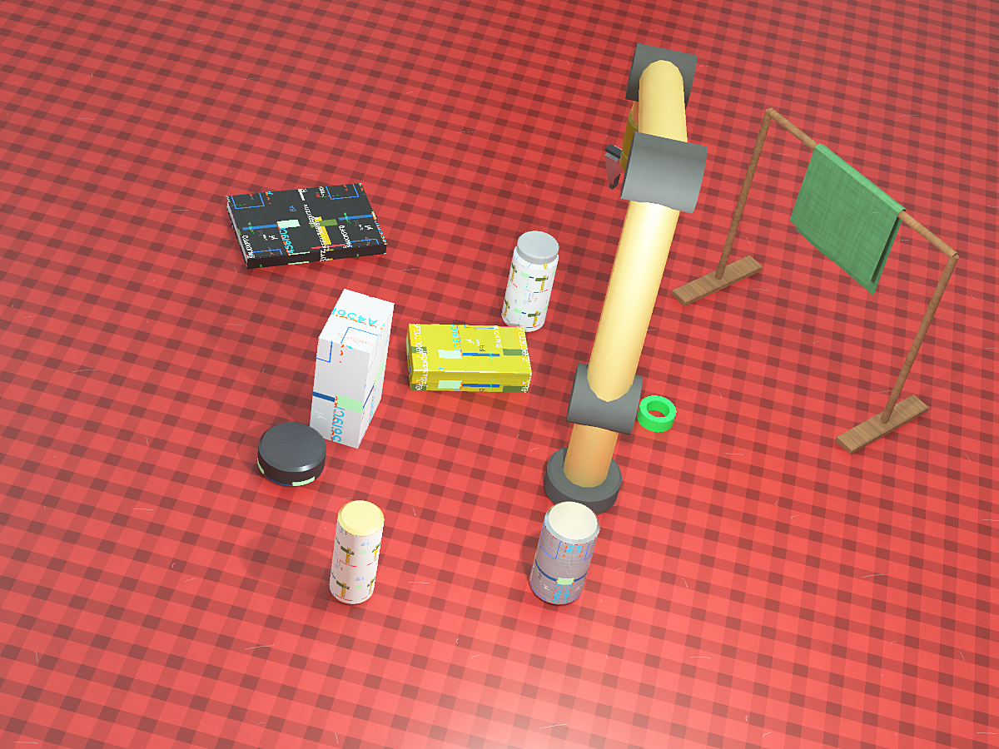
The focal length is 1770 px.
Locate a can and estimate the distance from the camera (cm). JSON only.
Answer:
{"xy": [564, 553], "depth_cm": 206.5}

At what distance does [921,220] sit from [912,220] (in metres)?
0.557

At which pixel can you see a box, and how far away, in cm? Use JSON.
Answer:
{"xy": [350, 367], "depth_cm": 217.6}

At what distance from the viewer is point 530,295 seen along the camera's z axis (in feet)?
7.930

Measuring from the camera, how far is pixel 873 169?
2870mm

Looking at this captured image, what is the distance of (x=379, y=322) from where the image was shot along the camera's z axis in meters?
2.190

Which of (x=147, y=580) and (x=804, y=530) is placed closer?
(x=147, y=580)

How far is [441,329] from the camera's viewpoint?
7.861 ft

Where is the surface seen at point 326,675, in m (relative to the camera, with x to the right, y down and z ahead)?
(-0.197, 0.344, 2.017)

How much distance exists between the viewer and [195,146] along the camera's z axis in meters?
2.660

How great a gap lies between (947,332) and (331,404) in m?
0.956

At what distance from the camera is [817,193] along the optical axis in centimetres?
236.1

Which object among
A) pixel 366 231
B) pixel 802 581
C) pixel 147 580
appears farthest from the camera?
pixel 366 231

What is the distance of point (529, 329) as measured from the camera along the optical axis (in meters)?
2.463

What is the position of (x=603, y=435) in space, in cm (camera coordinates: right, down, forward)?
(12.7, 7.5, 216.7)

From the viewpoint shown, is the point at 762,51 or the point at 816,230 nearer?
the point at 816,230

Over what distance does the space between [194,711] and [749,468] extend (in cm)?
81.5

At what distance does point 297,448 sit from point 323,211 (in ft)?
1.594

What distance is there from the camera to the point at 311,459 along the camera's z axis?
7.216ft
